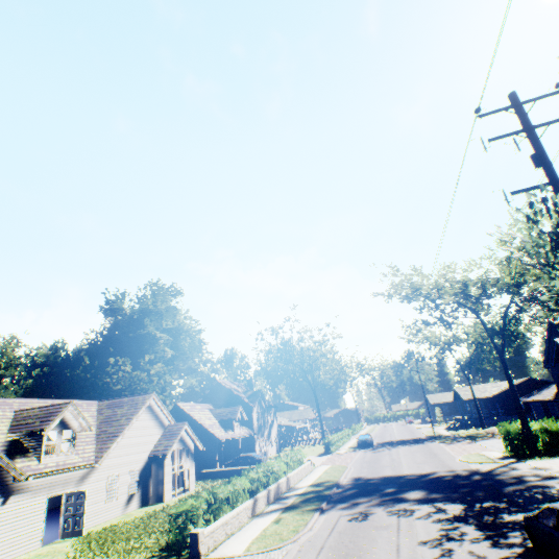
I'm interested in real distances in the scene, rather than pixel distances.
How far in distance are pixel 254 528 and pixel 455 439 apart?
3409cm

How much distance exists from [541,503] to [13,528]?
77.5 feet

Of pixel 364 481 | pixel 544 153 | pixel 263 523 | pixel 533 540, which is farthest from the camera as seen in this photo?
pixel 364 481

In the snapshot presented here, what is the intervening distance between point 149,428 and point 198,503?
13411mm

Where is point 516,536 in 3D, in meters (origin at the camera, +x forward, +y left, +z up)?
(10.80, -7.99, -8.72)

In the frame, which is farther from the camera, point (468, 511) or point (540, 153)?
point (468, 511)

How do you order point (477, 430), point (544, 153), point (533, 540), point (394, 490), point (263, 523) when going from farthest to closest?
point (477, 430) > point (394, 490) > point (263, 523) > point (533, 540) > point (544, 153)

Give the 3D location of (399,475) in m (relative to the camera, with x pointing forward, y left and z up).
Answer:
(22.94, -8.53, -13.99)

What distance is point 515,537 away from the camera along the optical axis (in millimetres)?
10720

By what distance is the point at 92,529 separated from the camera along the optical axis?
18.2 metres

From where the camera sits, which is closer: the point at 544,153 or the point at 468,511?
the point at 544,153

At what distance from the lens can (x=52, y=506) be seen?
2635 centimetres

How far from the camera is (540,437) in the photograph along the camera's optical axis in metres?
24.5

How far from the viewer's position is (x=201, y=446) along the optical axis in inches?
1116

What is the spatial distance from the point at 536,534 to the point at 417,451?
91.1 feet

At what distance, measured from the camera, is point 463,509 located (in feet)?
46.1

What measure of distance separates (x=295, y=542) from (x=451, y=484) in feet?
36.8

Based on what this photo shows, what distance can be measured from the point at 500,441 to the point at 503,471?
17181 millimetres

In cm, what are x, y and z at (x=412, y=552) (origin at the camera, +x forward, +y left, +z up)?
(1048, -436, -901)

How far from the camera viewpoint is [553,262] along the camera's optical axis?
7495 mm

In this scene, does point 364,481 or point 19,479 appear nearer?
point 19,479

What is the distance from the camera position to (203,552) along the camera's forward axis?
12.1 metres

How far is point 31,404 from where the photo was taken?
21.8 metres
